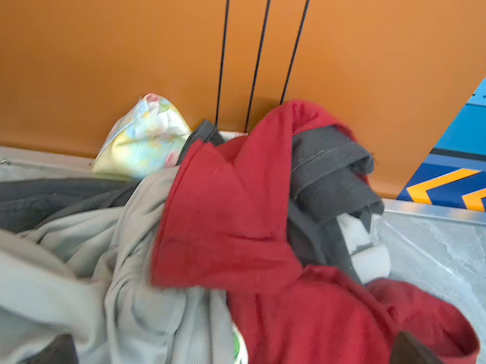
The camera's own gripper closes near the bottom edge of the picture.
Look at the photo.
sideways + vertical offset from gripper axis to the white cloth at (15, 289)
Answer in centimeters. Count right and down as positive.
-13.3, 6.2
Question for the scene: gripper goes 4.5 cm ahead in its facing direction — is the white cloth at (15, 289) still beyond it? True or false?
true
